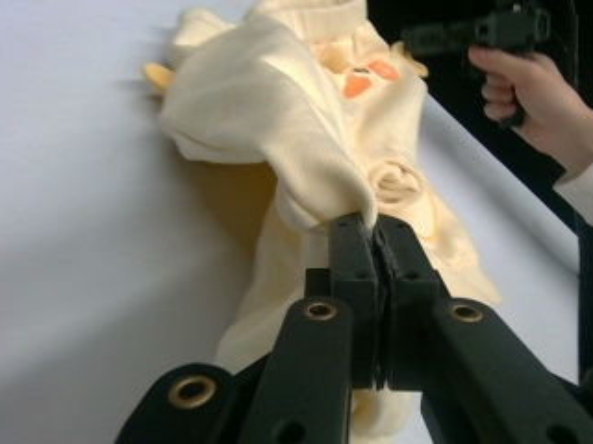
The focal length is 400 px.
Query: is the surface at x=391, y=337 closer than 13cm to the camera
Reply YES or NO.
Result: YES.
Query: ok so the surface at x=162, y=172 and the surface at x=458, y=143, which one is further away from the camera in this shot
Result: surface at x=458, y=143
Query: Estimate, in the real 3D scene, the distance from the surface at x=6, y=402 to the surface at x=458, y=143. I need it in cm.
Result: 48.5
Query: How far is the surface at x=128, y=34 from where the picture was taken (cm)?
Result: 25.8
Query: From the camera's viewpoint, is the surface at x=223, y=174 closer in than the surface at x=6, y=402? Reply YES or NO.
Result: NO.
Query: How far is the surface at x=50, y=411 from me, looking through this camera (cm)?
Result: 11.9
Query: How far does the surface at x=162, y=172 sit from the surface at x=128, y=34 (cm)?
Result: 11.8
